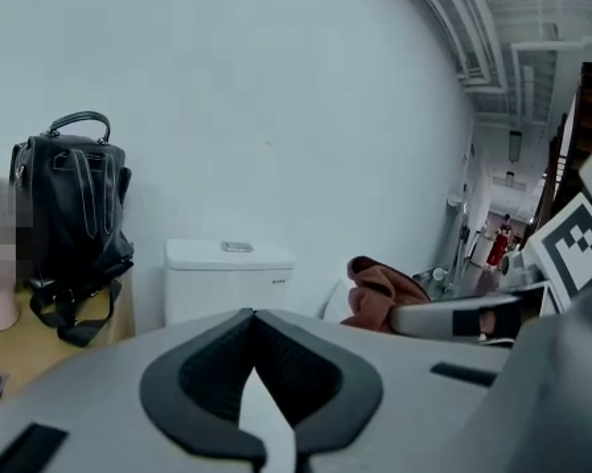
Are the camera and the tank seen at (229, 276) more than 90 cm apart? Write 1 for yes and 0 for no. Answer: 0
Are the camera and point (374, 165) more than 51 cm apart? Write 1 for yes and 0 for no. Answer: 1
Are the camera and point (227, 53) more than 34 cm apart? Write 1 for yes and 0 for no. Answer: 1
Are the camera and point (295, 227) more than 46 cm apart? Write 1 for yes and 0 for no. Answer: 1
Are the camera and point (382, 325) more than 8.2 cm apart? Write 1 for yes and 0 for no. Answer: 1
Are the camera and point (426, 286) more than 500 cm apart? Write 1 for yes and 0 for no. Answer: 0
